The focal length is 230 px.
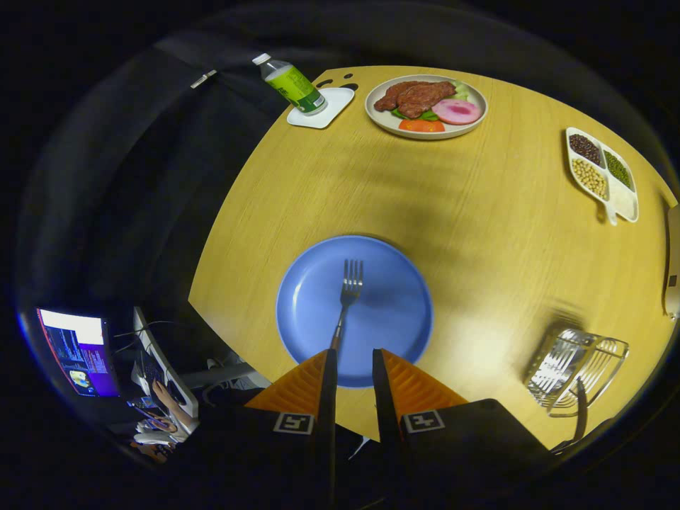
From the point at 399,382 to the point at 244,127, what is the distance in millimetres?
969

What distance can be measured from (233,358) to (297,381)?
1312 mm

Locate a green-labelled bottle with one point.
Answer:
(292, 83)

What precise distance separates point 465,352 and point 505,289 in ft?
0.320

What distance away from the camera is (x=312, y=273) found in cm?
31.4

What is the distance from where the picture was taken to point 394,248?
26.2 cm

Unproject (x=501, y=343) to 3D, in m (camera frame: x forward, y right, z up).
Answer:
(0.204, 0.188, -0.118)

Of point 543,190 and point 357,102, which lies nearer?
point 543,190

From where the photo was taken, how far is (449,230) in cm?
26.2

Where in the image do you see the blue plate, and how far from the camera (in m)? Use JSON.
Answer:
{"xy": [392, 319], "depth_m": 0.260}

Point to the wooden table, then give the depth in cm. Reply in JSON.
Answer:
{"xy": [498, 234], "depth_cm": 23.3}

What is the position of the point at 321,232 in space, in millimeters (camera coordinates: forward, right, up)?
(338, -28, 38)

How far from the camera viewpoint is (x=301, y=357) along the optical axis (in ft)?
0.925

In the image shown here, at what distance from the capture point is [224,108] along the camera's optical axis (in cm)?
59.8

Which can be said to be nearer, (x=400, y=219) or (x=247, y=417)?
(x=247, y=417)

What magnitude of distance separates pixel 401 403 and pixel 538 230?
0.278 meters

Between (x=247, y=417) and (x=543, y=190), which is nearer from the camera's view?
(x=247, y=417)

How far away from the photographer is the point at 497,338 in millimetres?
208

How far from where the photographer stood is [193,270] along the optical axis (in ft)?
2.584

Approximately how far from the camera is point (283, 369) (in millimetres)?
316
